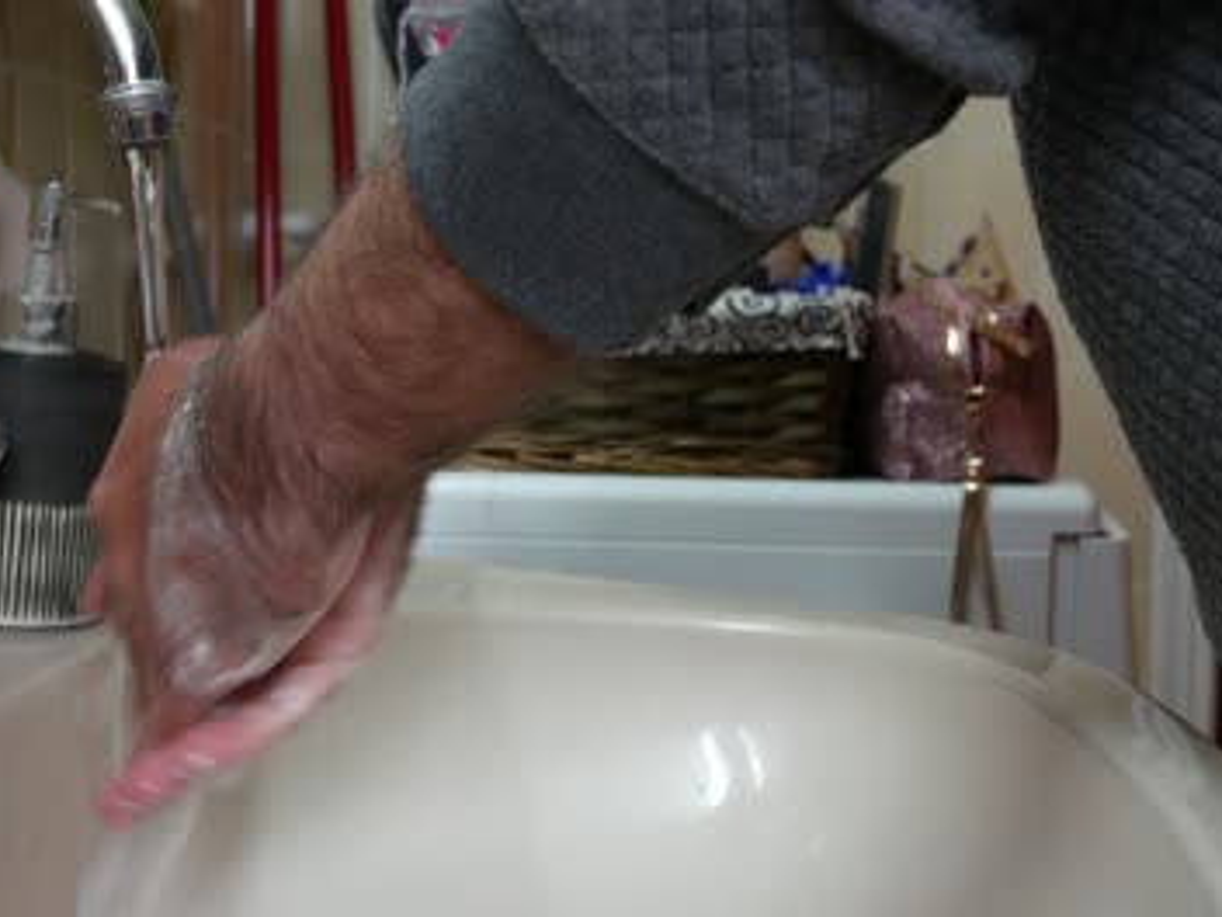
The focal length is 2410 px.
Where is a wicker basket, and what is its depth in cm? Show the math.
Location: (702, 397)
Edges: (459, 463), (859, 352)
Span in pixels = sqrt((859 - 459)^2 + (463 - 352)^2) = 415 px
Actual span ≈ 21.9 cm
Depth = focal length * actual span / span in pixels = 2410 * 21.9 / 415 = 127.2 cm
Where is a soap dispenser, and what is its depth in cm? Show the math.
Location: (39, 439)
Edges: (22, 626), (53, 182)
Span in pixels = sqrt((53 - 22)^2 + (626 - 182)^2) = 445 px
Actual span ≈ 17.5 cm
Depth = focal length * actual span / span in pixels = 2410 * 17.5 / 445 = 94.8 cm
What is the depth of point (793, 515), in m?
1.190
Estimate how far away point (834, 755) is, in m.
0.975
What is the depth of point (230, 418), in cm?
69.5
